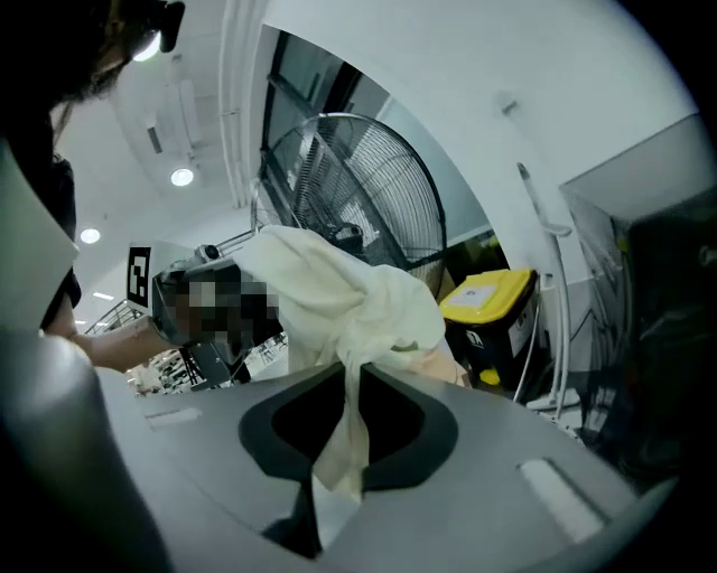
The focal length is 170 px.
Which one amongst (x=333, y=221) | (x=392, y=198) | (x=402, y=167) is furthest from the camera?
(x=333, y=221)

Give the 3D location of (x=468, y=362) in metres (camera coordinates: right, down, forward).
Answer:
(0.662, 0.468, 0.825)

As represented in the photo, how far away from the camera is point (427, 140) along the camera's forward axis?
914mm

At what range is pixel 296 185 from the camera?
223.8cm

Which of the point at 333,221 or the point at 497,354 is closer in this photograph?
the point at 497,354

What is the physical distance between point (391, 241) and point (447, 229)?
1.730 ft

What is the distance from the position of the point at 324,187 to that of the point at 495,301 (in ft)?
7.185

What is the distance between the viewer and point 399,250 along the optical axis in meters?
1.559

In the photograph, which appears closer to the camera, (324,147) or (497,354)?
(497,354)

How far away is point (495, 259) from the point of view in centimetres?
114.4

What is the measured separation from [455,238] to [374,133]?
3.641 ft

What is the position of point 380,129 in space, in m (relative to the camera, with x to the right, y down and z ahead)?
(0.204, -1.263, 1.101)

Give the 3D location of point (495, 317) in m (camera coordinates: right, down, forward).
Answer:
(0.512, 0.129, 0.507)

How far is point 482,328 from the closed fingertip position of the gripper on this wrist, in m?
0.736

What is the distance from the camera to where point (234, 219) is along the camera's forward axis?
3963 mm

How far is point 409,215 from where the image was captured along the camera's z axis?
4.445ft

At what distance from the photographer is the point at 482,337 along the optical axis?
24.53 inches

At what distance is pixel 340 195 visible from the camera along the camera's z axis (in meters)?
1.863

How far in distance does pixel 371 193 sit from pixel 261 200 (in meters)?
3.279

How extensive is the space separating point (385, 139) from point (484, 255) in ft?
4.075

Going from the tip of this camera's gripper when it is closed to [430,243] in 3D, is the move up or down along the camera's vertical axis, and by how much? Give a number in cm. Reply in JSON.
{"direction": "up", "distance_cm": 38.1}

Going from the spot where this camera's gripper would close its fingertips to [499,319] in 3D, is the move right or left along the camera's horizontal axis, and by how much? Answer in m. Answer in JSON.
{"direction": "right", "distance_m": 0.543}

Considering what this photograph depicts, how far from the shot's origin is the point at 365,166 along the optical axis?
141.3cm

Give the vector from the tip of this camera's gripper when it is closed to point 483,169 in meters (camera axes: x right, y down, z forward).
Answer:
(0.571, -0.552, 0.450)

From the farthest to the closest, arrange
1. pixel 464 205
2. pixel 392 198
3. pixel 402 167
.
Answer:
pixel 392 198
pixel 402 167
pixel 464 205

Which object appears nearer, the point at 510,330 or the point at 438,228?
the point at 510,330

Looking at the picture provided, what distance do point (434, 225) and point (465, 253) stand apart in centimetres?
35.8
